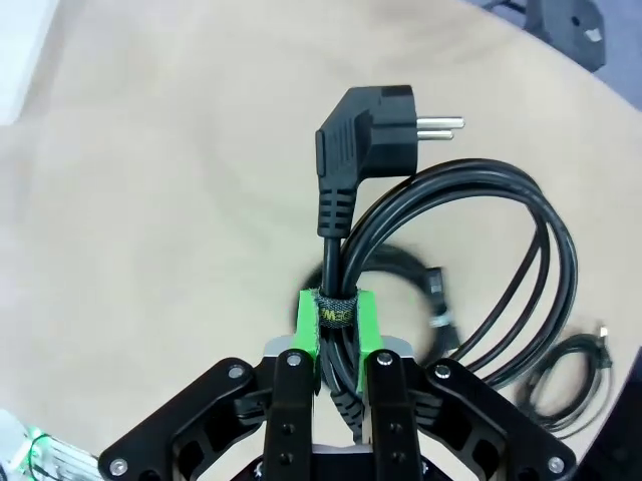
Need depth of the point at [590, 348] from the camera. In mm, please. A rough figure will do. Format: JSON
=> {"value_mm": 341}
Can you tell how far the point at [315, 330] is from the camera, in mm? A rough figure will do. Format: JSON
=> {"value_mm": 126}
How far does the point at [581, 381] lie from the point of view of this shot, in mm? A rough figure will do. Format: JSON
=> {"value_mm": 363}
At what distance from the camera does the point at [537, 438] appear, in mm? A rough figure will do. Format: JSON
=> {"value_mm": 73}
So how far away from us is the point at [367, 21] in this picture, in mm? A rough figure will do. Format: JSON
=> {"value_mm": 267}
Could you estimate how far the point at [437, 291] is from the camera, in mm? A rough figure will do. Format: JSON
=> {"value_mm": 295}
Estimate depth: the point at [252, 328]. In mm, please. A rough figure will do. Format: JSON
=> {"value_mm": 316}
